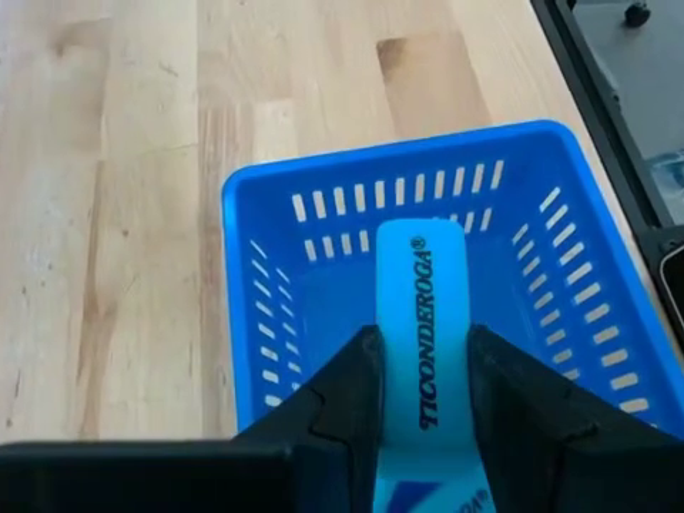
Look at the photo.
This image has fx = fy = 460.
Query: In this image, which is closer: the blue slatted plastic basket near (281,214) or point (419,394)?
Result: Point (419,394)
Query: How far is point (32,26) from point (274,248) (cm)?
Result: 21 centimeters
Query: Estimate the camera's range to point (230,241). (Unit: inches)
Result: 5 inches
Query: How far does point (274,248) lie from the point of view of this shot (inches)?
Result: 6 inches
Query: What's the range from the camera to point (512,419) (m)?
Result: 0.07 meters
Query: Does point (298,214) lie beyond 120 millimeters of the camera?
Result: Yes
